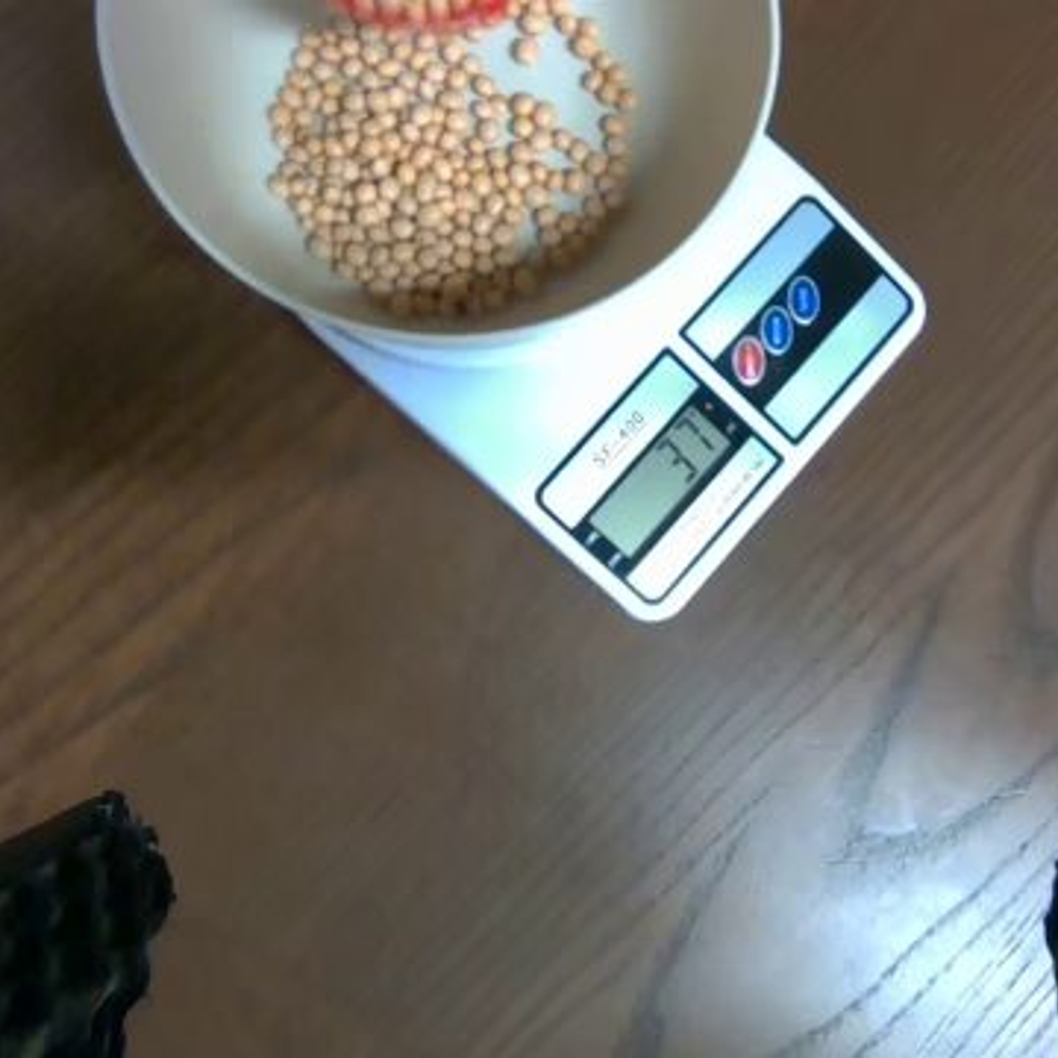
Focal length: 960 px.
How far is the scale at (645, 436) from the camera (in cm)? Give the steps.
Real span ≈ 15.0 cm
Edges: (484, 481), (780, 150)
Span in pixels = √((780 - 484)² + (481 - 150)²) = 444 px
Distance = focal length · real span / span in pixels = 960 · 15.0 / 444 = 32.4 cm
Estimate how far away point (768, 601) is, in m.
0.334
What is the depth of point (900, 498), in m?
0.342
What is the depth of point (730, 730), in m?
0.330
